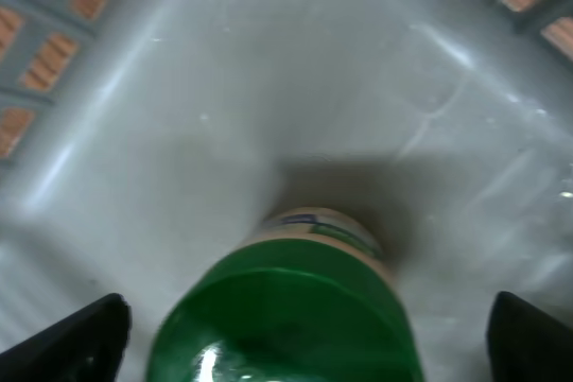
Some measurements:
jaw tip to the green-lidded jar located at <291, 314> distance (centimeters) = 1.9
